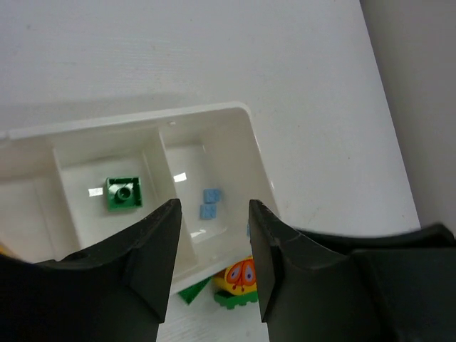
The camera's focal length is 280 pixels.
Question: Which answer, left or right, is the mistaken side of the gripper where the small green square brick at (x=122, y=189) sits in the camera view?
(A) left (B) right
Answer: (B)

Question: Should an alarm that triggers when the small green square brick at (x=122, y=189) is right of the gripper in the camera view stay silent?
(A) yes (B) no
Answer: (A)

Question: If you scatter-plot the objects' pixel coordinates on matplotlib's default y-up axes without inverting them, which of the green lego at (x=226, y=299) or the small green square brick at (x=122, y=189) is plotted higher?
(A) the green lego (B) the small green square brick
Answer: (A)

